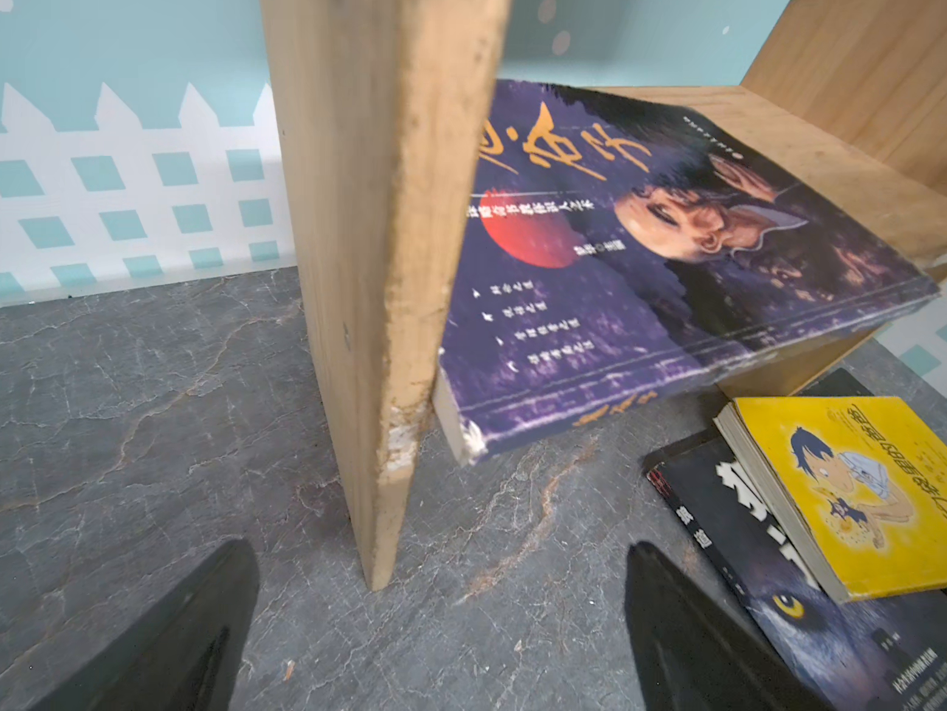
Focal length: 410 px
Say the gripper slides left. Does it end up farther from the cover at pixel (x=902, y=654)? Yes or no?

yes

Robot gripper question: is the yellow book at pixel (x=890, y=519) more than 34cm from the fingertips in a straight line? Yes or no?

yes

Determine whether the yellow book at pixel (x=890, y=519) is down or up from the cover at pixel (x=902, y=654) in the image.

up

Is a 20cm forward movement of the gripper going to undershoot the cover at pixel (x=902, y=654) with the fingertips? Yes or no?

no

